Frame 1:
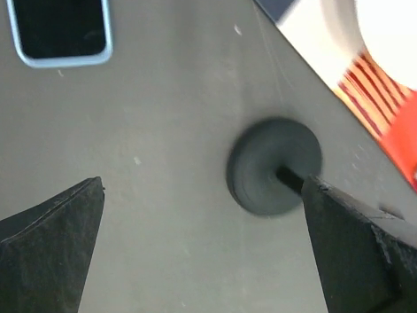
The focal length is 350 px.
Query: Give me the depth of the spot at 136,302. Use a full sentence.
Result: The range from the camera to the spot at 136,302 is 38.8 centimetres.
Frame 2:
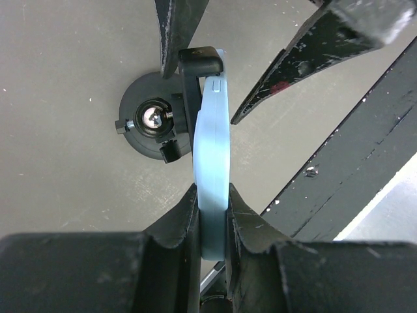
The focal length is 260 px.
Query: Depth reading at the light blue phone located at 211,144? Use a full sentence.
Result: From where the picture was taken, the light blue phone located at 211,144 is about 9.3 centimetres away.
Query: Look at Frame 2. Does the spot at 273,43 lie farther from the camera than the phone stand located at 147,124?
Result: Yes
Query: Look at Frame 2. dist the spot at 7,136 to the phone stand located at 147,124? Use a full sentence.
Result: The estimated distance from the phone stand located at 147,124 to the spot at 7,136 is 28.6 centimetres.
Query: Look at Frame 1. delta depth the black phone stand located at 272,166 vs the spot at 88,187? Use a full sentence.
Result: The depth offset of the black phone stand located at 272,166 relative to the spot at 88,187 is 23.7 centimetres.
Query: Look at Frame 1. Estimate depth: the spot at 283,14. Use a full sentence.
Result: The camera sees the spot at 283,14 at a depth of 33.6 centimetres.
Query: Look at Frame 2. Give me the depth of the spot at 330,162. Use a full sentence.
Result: Along the camera's viewing axis, the spot at 330,162 is 36.4 centimetres out.
